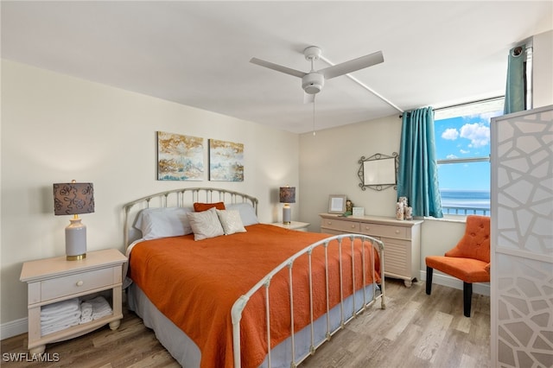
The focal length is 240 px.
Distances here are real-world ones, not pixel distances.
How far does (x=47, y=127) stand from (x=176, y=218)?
5.14 ft

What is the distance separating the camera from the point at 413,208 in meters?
3.50

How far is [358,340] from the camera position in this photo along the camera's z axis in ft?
6.92

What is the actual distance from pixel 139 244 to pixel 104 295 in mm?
725

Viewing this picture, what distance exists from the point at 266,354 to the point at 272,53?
7.28 ft

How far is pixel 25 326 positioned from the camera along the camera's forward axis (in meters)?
2.26

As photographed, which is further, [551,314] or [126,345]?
[126,345]

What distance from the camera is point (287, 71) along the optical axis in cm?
182

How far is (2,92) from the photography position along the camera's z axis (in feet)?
7.16

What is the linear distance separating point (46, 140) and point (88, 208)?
85 cm

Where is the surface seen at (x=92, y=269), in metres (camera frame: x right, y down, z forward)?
(-1.66, 0.78, 2.16)

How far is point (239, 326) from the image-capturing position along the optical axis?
4.21 feet

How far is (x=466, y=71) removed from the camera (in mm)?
2396

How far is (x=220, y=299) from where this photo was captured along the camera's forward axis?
139 cm

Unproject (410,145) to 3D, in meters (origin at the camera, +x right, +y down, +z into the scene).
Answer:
(1.98, -0.57, 3.54)

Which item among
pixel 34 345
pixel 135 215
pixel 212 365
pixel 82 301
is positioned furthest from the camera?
pixel 135 215

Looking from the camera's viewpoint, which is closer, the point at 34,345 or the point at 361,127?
the point at 34,345

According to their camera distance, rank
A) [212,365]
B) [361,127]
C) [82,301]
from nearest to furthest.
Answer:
[212,365]
[82,301]
[361,127]

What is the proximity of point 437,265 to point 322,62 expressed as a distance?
2.65m

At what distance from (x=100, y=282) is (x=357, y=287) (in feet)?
7.87

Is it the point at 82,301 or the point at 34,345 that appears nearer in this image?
the point at 34,345

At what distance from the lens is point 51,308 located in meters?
2.05

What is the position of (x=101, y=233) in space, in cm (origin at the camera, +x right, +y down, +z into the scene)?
(-196, 56, 268)
